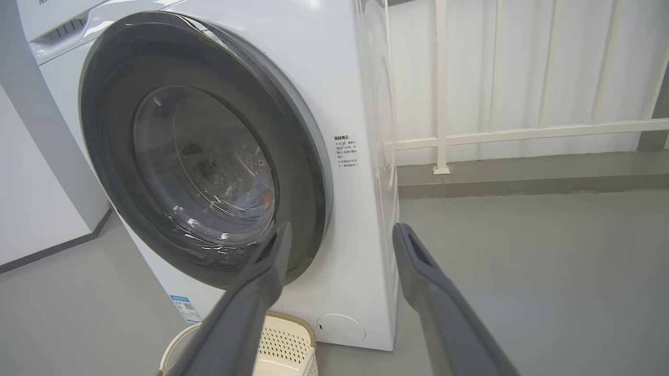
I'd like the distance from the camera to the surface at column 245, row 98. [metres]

0.318 m from the camera.

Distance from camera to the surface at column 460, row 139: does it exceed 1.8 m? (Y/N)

N.

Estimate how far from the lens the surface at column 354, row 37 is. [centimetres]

The depth is 29.0 cm.

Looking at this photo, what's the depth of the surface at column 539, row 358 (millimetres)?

Looks like 470 mm.

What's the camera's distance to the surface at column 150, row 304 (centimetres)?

The surface at column 150, row 304 sits about 79.1 cm away.

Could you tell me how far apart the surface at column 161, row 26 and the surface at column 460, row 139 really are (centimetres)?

Around 101.0 cm.

